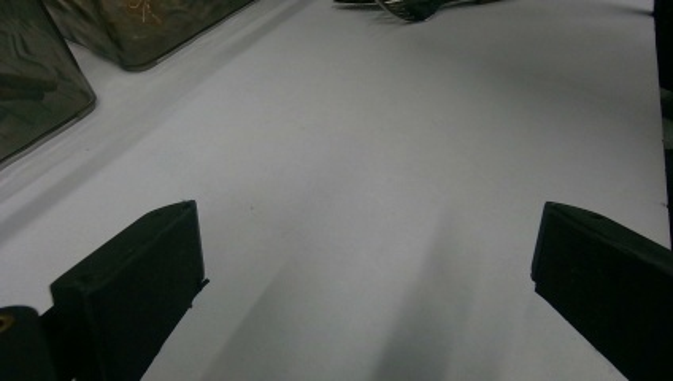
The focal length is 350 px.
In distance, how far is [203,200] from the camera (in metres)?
0.141

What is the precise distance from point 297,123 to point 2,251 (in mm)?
124

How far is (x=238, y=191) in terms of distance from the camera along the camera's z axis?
0.477 ft

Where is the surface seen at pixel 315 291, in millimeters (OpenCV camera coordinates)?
(-8, 36, 124)

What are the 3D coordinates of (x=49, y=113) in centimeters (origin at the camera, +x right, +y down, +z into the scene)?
(-12.4, -3.3, 14.8)

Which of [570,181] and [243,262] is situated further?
[570,181]

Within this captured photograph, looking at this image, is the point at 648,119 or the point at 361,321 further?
the point at 648,119

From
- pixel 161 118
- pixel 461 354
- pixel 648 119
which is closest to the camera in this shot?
pixel 461 354

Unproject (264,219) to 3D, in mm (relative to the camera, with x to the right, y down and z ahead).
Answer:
(-29, 12, 139)

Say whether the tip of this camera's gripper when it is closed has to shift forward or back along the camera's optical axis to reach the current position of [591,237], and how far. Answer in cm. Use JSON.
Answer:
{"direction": "back", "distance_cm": 4.7}

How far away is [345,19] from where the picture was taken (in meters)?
0.235

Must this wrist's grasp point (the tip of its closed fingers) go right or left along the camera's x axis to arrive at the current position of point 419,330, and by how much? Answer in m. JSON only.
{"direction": "right", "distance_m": 0.019}

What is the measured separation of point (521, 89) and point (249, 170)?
0.557ft

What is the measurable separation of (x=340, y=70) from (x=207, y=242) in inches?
4.92

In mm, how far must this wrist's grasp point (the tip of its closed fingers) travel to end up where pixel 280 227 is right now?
41

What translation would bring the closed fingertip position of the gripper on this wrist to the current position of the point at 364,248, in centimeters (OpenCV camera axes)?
(0.1, 1.5, 2.3)

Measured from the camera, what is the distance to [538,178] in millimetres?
168

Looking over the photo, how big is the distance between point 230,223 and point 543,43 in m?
0.248

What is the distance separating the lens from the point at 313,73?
0.197 metres

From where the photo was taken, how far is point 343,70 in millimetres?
201

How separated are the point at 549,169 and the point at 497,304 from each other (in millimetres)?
84

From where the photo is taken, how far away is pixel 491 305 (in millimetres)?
128

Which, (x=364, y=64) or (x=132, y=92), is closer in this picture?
(x=132, y=92)

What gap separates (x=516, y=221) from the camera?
5.96 inches

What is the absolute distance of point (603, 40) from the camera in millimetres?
254

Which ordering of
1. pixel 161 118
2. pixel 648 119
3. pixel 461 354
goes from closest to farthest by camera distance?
pixel 461 354 → pixel 161 118 → pixel 648 119

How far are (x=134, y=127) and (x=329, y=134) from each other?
0.092 m
